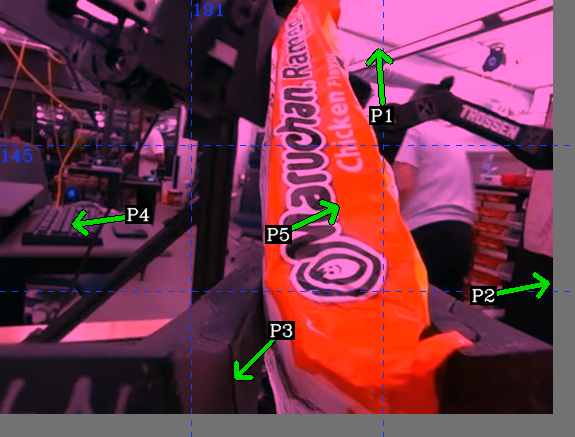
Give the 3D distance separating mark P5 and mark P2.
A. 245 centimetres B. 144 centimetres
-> A. 245 centimetres
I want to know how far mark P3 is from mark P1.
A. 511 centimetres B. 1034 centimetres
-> A. 511 centimetres
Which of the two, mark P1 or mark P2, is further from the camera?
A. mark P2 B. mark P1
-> B. mark P1
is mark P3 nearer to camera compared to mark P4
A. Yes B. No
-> A. Yes
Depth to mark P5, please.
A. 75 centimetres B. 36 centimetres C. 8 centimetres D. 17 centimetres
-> C. 8 centimetres
